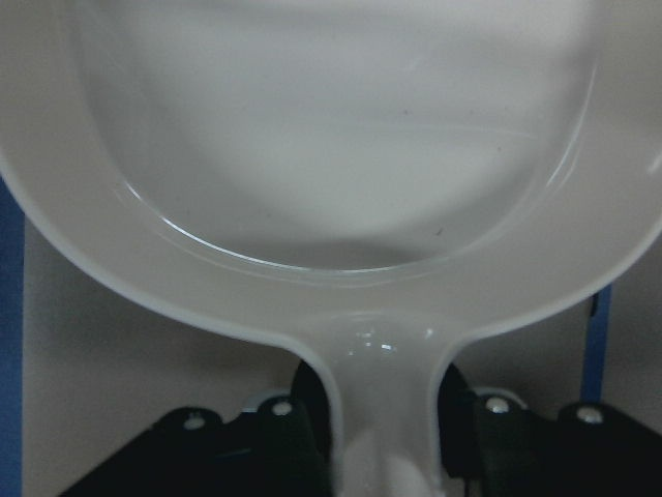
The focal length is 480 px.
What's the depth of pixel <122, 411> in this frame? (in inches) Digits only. 7.4
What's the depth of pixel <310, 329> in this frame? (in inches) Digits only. 5.2
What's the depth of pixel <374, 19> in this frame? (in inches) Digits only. 7.0
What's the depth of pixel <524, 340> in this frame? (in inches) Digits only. 8.3
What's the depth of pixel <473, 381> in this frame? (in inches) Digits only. 8.1
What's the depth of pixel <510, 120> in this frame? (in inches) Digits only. 7.4
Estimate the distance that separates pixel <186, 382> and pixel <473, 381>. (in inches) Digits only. 4.7
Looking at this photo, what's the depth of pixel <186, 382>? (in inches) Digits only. 7.5
